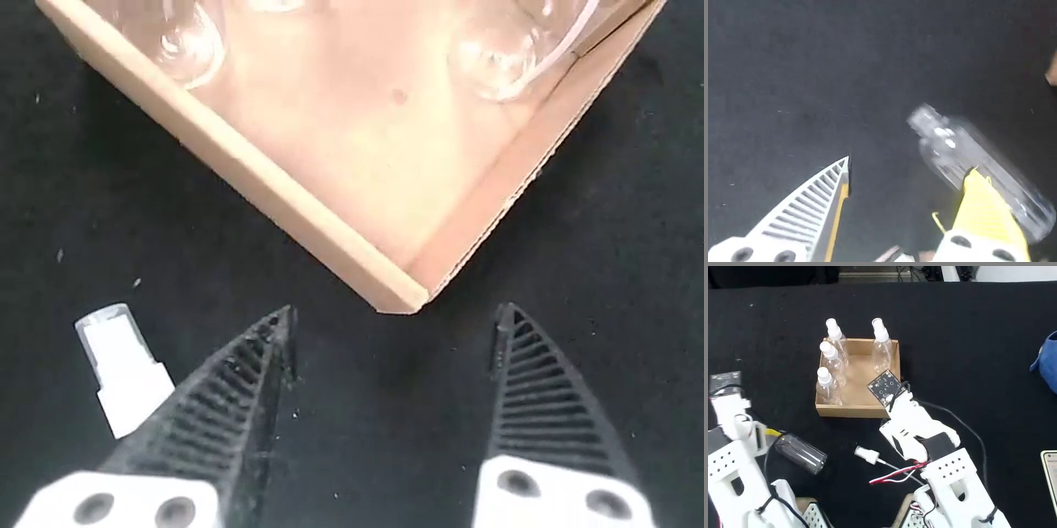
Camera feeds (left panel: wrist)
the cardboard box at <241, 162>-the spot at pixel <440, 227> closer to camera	The cardboard box at <241, 162>
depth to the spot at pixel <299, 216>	0.15 meters
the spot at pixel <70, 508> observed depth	0.07 meters
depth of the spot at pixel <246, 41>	0.20 meters
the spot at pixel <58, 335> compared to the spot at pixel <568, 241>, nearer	The spot at pixel <58, 335>
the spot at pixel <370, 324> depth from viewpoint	0.20 meters
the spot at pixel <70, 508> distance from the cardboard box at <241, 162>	0.10 meters
